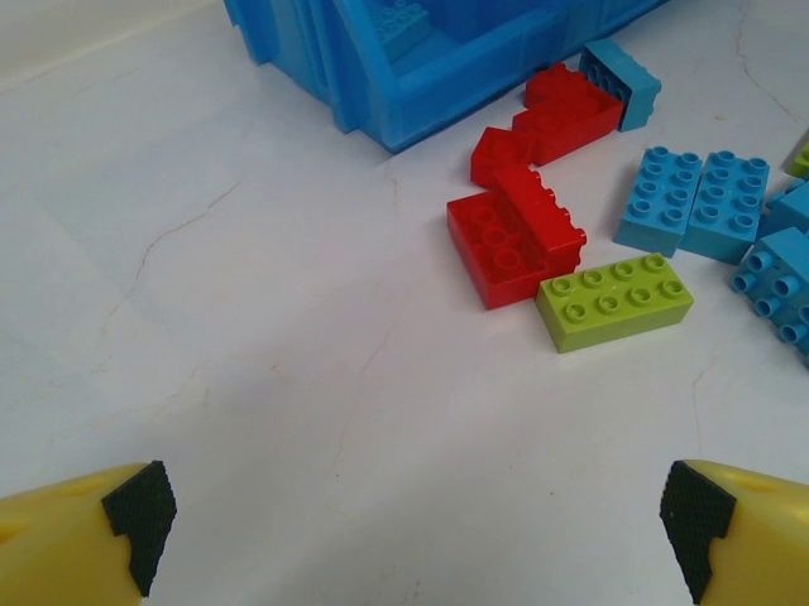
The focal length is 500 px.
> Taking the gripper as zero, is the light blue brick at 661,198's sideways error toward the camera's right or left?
right
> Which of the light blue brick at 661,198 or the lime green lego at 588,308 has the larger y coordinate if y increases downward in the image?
the lime green lego
